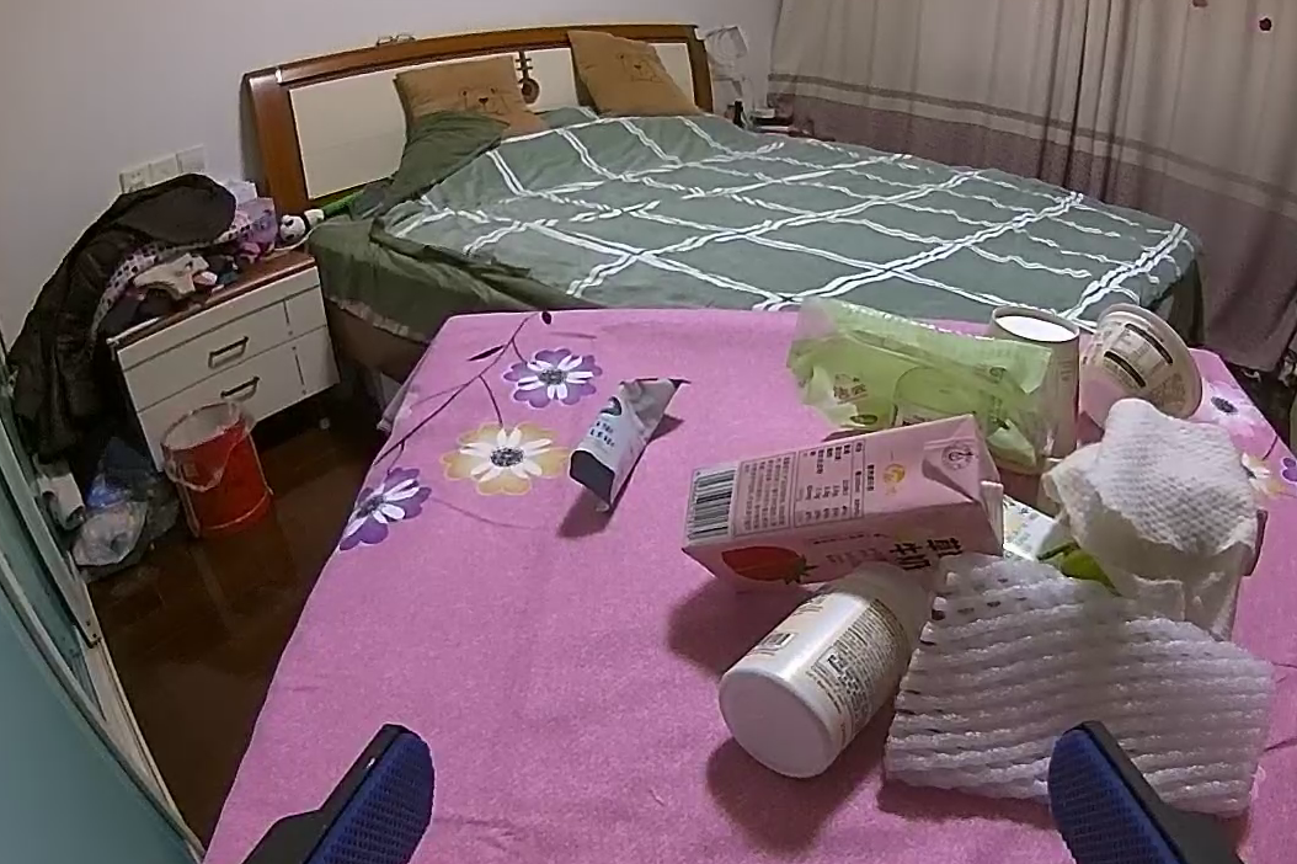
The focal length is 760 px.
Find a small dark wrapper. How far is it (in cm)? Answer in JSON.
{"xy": [630, 414], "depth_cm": 41.6}
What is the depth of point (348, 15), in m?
1.689
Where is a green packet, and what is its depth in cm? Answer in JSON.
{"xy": [870, 369], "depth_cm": 35.5}
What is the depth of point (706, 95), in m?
2.866
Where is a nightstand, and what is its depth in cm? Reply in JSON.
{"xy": [255, 347], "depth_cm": 159.8}
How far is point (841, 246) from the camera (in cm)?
139.7
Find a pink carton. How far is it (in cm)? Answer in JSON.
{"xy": [911, 497], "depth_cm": 26.5}
